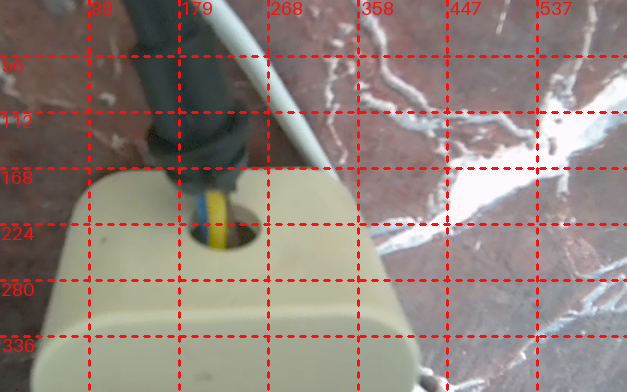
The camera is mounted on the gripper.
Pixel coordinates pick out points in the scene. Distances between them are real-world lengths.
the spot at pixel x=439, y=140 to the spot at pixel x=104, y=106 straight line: 64 mm
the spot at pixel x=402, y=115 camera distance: 97 mm
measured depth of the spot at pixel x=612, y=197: 140 mm
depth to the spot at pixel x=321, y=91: 86 mm
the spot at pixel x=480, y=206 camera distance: 120 mm
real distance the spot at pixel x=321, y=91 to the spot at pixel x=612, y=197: 88 mm
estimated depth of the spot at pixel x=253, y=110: 82 mm
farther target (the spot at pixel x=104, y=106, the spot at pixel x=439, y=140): The spot at pixel x=439, y=140
